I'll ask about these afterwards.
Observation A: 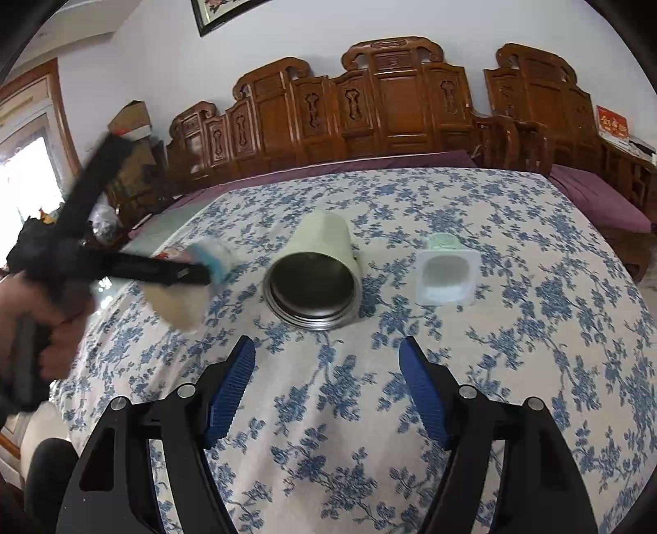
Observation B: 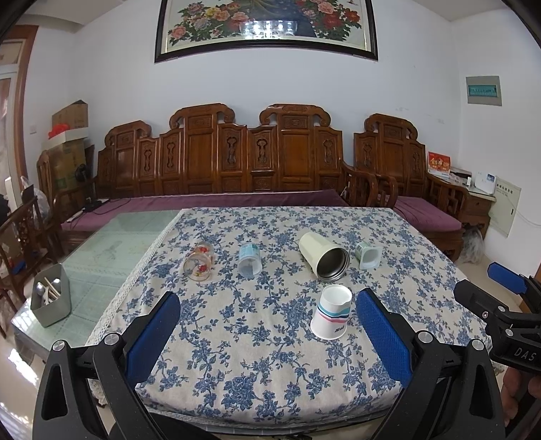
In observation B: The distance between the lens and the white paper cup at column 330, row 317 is three hundred twenty-seven millimetres.
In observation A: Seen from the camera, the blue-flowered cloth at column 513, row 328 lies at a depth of one hundred ninety-two millimetres.
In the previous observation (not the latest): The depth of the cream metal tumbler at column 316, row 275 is two hundred sixty-one millimetres.
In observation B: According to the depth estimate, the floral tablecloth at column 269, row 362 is three hundred four millimetres from the camera.
